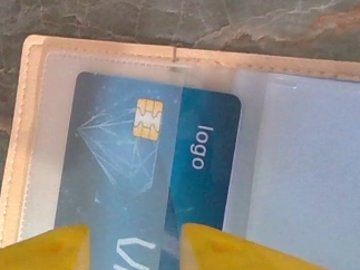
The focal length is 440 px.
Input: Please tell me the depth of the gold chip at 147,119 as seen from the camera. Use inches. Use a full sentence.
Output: Along the camera's viewing axis, the gold chip at 147,119 is 5 inches out.
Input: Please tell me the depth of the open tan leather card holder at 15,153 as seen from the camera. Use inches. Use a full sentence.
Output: Along the camera's viewing axis, the open tan leather card holder at 15,153 is 6 inches out.
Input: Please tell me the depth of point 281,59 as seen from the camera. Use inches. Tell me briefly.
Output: Along the camera's viewing axis, point 281,59 is 4 inches out.
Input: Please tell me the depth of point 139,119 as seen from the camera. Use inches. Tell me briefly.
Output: Along the camera's viewing axis, point 139,119 is 5 inches out.
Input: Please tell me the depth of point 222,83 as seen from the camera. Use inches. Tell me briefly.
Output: Along the camera's viewing axis, point 222,83 is 5 inches out.
